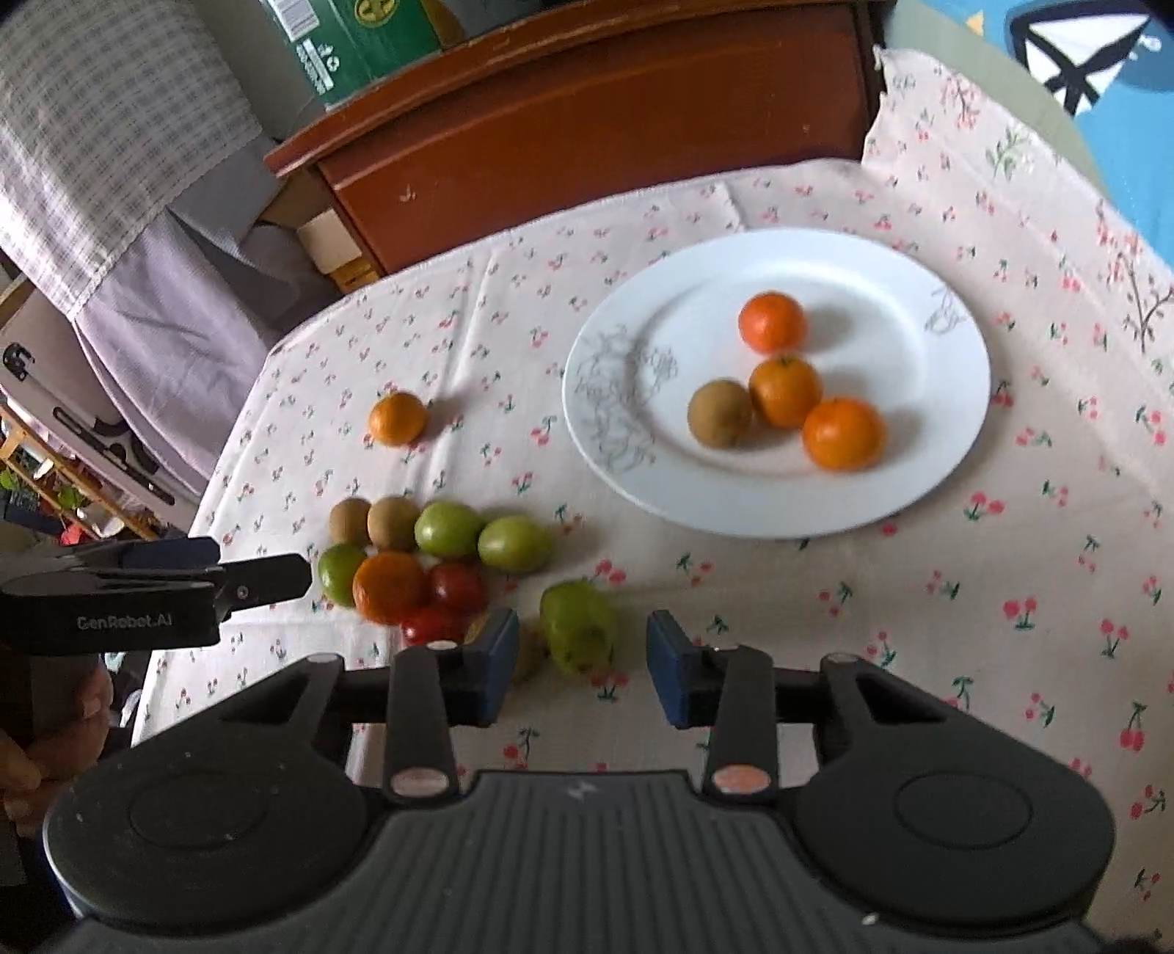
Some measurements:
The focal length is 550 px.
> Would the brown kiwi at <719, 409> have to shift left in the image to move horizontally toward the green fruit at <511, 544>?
Yes
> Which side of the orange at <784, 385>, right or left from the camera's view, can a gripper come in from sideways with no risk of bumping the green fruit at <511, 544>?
Right
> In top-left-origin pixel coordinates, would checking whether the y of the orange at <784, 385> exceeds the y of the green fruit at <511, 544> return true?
No
